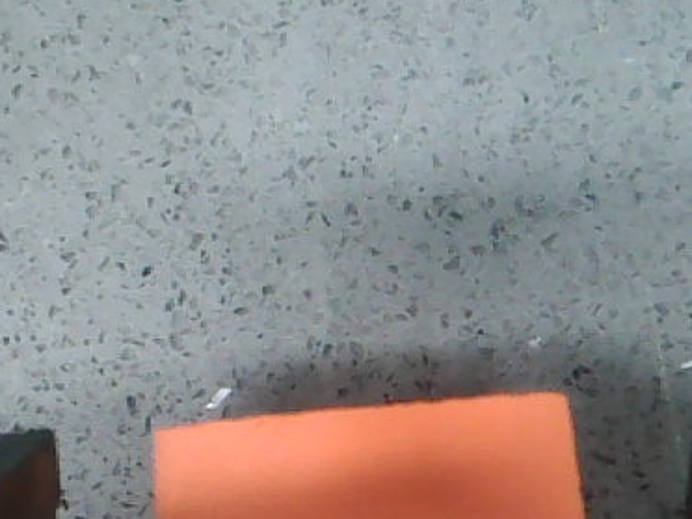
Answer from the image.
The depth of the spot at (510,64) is 21.5 cm.
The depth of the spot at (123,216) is 20.3 cm.
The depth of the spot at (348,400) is 19.0 cm.
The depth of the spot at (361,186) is 20.5 cm.
